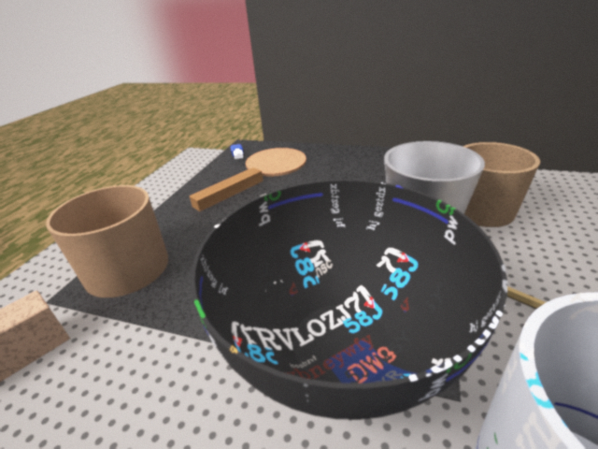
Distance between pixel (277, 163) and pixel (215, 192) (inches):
4.5 inches
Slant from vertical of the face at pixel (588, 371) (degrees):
1 degree
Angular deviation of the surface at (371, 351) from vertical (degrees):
90 degrees
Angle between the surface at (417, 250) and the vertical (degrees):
27 degrees
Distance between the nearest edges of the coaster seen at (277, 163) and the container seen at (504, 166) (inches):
7.7 inches
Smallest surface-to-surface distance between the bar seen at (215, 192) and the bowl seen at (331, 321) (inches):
6.3 inches
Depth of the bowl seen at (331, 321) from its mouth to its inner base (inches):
3.2 inches
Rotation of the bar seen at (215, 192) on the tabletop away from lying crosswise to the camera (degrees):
45 degrees
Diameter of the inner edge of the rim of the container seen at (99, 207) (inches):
2.9 inches
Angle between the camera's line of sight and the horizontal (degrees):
34 degrees
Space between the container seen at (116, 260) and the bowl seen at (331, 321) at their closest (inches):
3.6 inches
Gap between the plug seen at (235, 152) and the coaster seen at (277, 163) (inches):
0.4 inches
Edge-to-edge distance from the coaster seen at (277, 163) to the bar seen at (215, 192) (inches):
0.3 inches
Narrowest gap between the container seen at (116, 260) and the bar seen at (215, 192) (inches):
2.6 inches
